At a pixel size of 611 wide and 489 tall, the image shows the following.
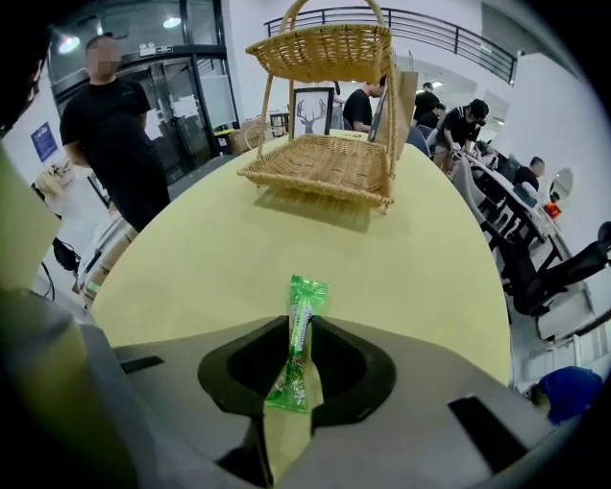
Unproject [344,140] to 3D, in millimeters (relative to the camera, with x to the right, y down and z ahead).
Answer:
(93, -247, 301)

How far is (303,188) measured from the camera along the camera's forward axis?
0.626 ft

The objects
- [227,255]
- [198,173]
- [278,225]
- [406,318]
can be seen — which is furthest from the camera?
[198,173]

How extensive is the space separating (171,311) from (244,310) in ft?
0.303

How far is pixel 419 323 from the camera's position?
4.44 inches

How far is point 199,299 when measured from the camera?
131 mm

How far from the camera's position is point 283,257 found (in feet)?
0.543

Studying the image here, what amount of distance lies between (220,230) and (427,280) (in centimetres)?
28.2

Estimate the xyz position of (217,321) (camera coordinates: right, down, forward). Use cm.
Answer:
(-8.5, 7.4, 11.8)

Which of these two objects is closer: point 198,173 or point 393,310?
point 393,310

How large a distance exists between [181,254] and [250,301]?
0.447 ft

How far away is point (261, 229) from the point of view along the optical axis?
196mm

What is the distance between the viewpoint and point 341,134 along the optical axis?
2.072 ft

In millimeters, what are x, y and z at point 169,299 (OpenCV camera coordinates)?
(-160, 64, 127)

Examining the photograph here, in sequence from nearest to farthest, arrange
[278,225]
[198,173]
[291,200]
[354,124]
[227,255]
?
[227,255] < [278,225] < [291,200] < [354,124] < [198,173]

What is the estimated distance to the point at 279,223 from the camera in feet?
0.663

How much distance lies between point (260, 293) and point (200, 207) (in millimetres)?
222

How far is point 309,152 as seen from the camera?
1.070 feet

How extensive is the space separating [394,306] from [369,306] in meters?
0.027

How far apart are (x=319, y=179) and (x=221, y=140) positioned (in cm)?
392.8

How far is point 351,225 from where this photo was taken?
19.8 cm

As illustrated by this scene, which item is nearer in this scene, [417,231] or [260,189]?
[417,231]
